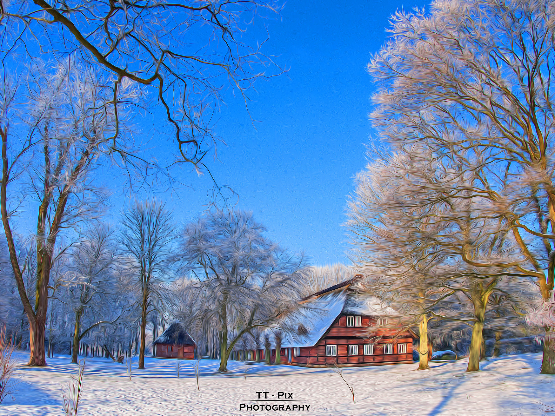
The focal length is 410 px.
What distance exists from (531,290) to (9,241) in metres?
22.9

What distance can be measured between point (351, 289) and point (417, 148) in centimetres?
1589

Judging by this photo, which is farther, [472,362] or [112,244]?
[112,244]

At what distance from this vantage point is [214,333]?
27.2 m

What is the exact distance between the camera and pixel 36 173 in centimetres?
1562

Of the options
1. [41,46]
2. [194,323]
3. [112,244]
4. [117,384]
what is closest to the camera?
[41,46]

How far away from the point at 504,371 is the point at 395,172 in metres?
10.0

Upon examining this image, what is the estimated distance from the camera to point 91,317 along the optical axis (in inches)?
1427

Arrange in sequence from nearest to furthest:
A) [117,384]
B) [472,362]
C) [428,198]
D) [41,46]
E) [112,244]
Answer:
1. [41,46]
2. [428,198]
3. [117,384]
4. [472,362]
5. [112,244]

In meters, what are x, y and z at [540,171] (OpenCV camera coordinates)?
(6.59, -0.91, 10.60)

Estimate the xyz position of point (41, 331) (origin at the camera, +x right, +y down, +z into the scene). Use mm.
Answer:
(-9891, 5183, 17103)

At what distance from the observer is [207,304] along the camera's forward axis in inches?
1004

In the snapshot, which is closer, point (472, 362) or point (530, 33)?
point (530, 33)

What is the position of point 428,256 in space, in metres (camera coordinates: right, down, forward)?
(4.83, 1.56, 13.38)

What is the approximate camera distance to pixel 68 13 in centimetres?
514

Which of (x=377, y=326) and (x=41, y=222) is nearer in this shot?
(x=41, y=222)

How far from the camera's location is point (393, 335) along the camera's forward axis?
21.6 meters

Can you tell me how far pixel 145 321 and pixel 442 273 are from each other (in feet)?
60.1

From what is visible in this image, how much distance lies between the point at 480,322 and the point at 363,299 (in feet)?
44.1

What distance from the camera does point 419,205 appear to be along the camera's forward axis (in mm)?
12712

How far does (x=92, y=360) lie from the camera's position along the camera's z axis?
4210 centimetres

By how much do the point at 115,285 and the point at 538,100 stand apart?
31704 mm

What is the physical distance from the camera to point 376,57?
1482 centimetres
